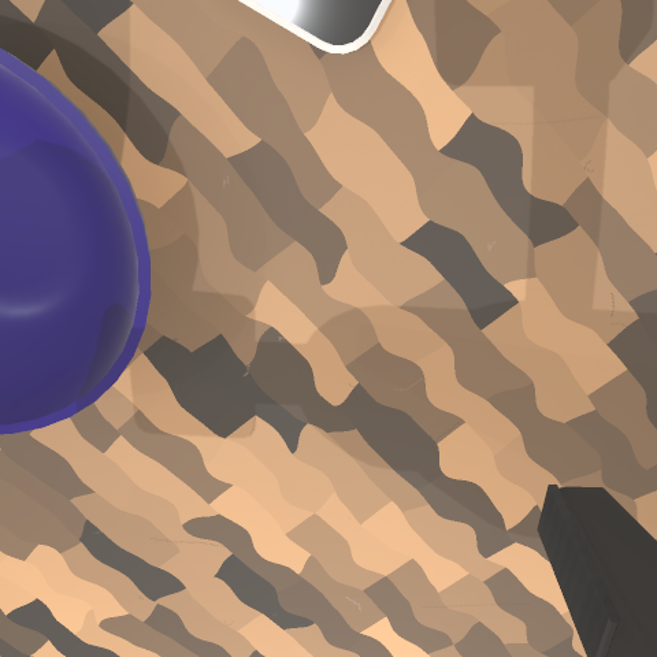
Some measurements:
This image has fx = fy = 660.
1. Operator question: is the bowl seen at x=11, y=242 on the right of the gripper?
Nope
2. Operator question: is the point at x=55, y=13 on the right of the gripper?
Nope
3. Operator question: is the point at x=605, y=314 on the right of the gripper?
Yep
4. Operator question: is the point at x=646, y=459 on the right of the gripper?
Yep
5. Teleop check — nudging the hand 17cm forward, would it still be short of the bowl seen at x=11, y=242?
Nope
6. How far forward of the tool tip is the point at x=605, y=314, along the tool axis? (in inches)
3.5in
